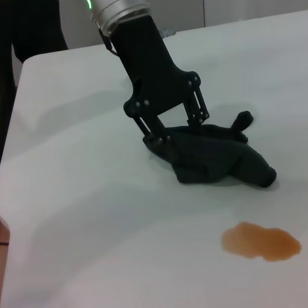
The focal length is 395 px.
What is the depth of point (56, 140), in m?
0.492
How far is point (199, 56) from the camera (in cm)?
63.8
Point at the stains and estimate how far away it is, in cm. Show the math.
Location: (260, 242)
Endpoints: (222, 235), (300, 250)
Size in the image = sqrt((300 - 222)**2 + (250 - 235)**2) = 79 px
Physical size ~ 6.5 cm
Depth = focal length * physical size / size in the image = 395 * 6.5 / 79 = 32.5 cm
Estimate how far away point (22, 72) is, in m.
0.647
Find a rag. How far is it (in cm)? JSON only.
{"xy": [218, 160], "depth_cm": 38.3}
